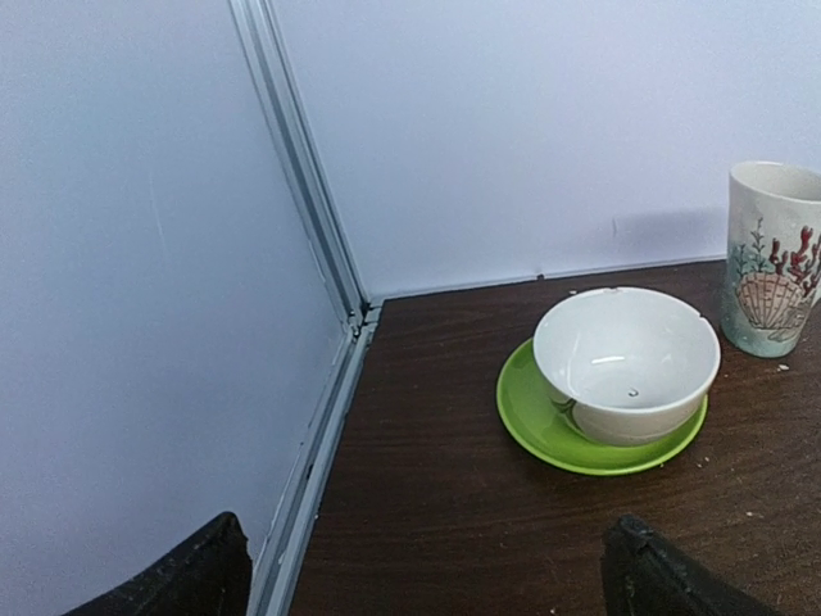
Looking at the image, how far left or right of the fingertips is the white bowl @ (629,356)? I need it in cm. Right by 14.5 cm
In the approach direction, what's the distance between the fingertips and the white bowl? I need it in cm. Roughly 18.7 cm
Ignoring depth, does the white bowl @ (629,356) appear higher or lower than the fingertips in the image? Higher
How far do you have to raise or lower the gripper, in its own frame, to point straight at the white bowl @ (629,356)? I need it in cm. Down by 5.4 cm
